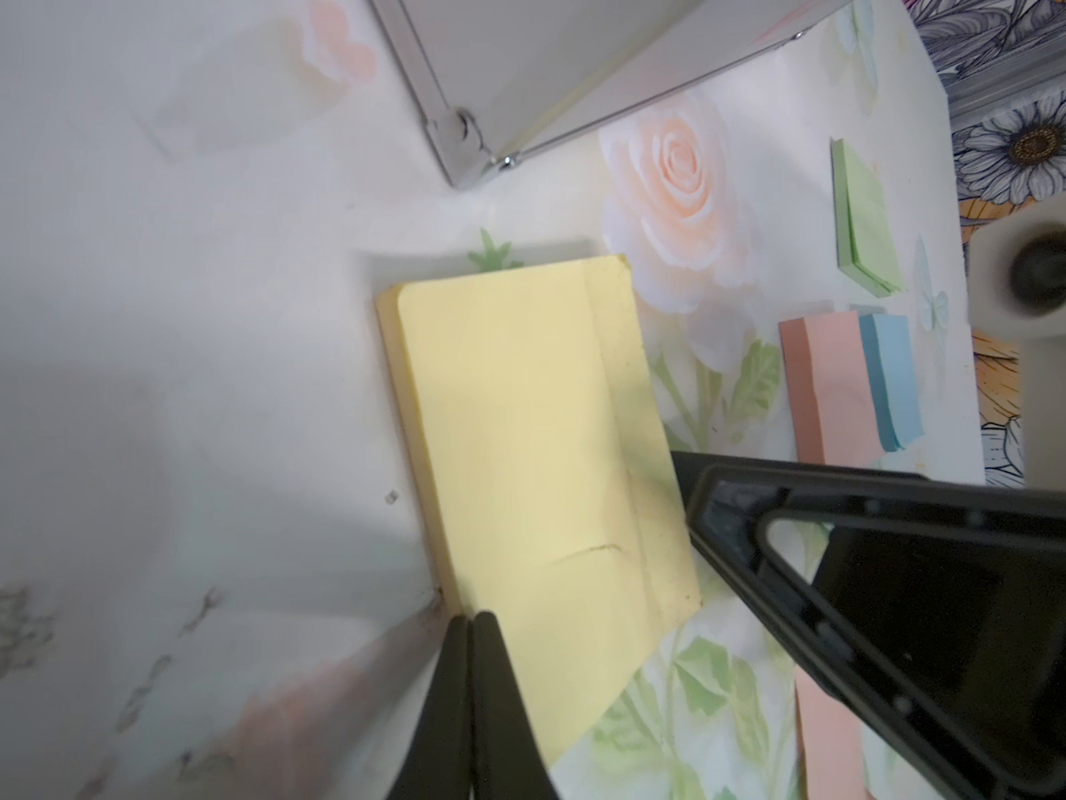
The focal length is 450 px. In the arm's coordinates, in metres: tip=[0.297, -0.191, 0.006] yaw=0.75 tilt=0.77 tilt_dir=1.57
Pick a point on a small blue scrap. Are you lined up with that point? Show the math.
Small blue scrap: at (884, 329)
Spot straight below the gripper: (459, 626)
Offset right in the image ≈ 0.306 m
Offset up in the image ≈ 0.095 m
Image right, in the arm's axes = (cos(yaw), sin(yaw)) = (cos(0.75), sin(0.75)) = (0.732, 0.682)
Image up, in the arm's axes = (-sin(yaw), cos(yaw)) = (-0.682, 0.732)
Move = offset right × image right + offset up × image up = 0.306 × (0.732, 0.682) + 0.095 × (-0.682, 0.732) = (0.159, 0.278) m
New position = tip + move = (0.297, -0.191) + (0.159, 0.278) = (0.456, 0.087) m
Length of the move = √(0.159² + 0.278²) = 0.320 m
Lined up (within 0.02 m)? 0.320 ≥ 0.02, so no
